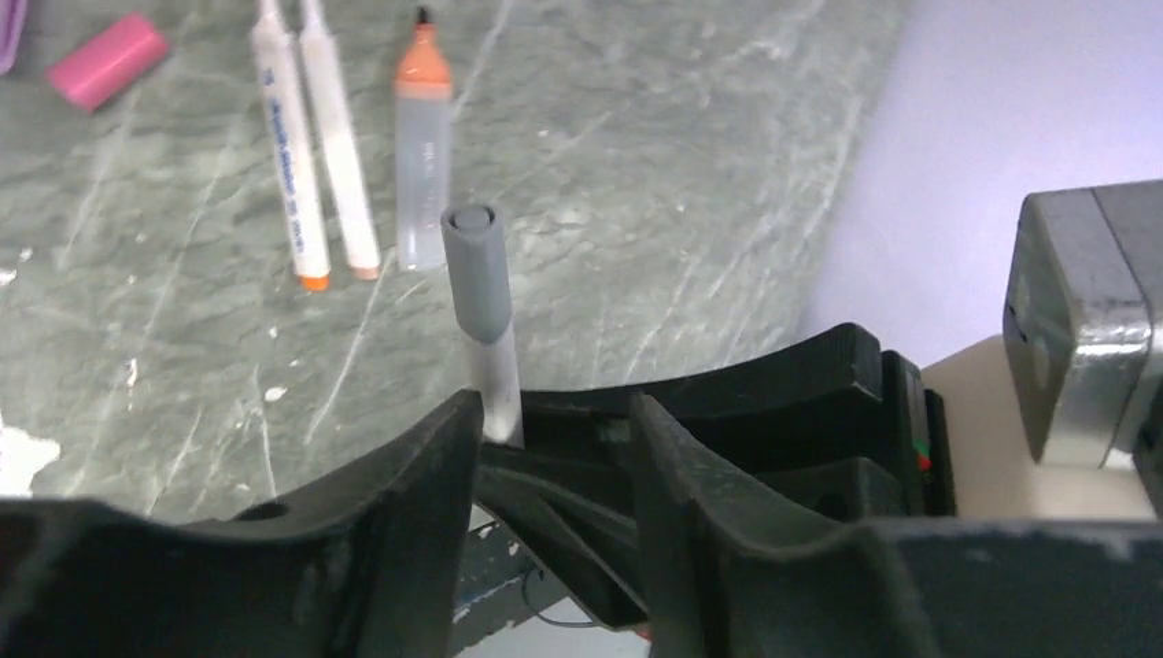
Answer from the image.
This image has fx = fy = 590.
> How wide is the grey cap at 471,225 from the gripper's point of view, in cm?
1.1 cm
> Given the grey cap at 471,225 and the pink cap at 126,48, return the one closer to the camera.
the grey cap
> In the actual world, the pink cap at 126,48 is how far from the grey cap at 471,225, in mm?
135 mm
